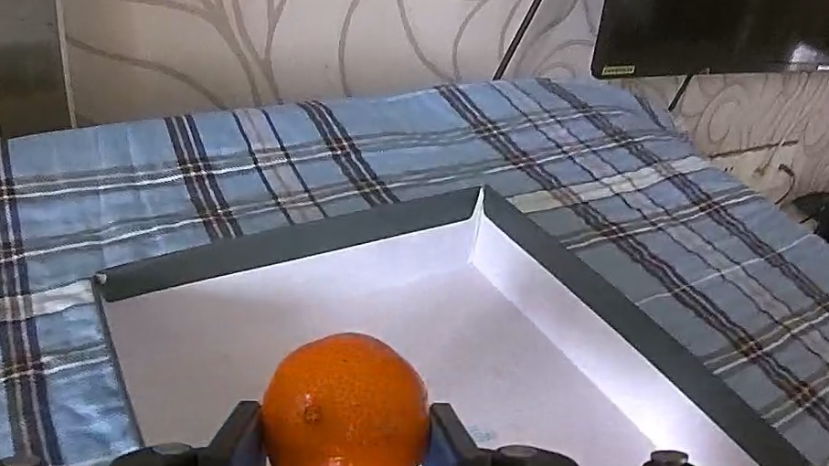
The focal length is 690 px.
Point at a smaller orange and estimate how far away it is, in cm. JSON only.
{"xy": [345, 406], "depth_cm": 12.4}
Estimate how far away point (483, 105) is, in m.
0.446
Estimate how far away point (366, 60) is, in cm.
57.9
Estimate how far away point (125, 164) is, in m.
0.350
